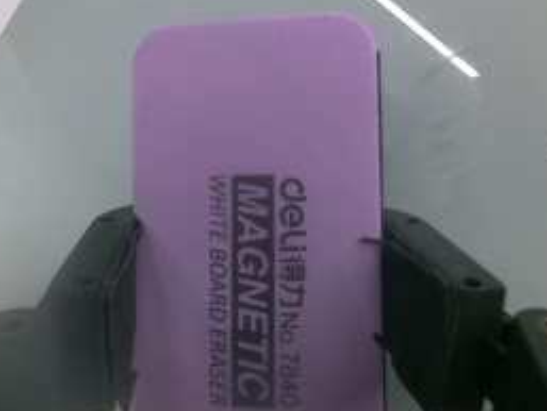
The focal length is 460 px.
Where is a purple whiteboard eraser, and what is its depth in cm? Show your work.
Pixel: (258, 192)
Edges: (141, 241), (360, 241)
Size in the image = 360 − 141 = 219 px
Actual size ≈ 3.9 cm
Depth = focal length × actual size / size in the image = 460 × 3.9 / 219 = 8.2 cm
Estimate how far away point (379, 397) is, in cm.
7.7
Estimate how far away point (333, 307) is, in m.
0.078
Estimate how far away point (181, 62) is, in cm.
8.7
